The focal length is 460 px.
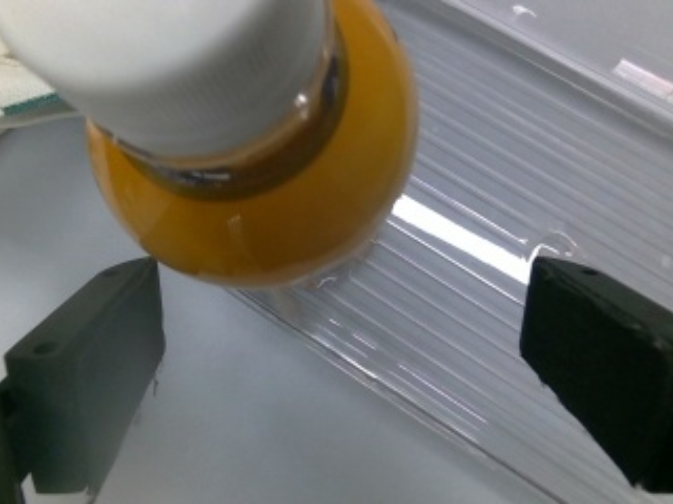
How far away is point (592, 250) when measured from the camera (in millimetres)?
204

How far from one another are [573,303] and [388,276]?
0.393 feet

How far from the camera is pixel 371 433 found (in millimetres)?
202

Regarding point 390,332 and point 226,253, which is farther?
point 390,332

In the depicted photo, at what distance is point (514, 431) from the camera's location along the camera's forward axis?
0.199m

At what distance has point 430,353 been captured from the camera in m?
0.203

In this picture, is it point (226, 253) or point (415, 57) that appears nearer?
point (226, 253)

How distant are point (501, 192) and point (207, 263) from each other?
14.6cm

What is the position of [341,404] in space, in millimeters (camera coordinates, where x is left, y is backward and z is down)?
(-2, -203, 67)

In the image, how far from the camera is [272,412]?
0.204 m

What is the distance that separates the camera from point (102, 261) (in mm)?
212

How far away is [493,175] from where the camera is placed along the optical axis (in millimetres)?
208

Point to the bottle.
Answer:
(266, 158)

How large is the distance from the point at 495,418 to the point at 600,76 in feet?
0.518

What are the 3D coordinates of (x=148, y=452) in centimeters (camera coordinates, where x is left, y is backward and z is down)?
(8.8, -20.6, 9.3)

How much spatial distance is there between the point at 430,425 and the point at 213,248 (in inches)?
5.53

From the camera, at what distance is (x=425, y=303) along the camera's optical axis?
204 mm

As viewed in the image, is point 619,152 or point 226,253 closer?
point 226,253
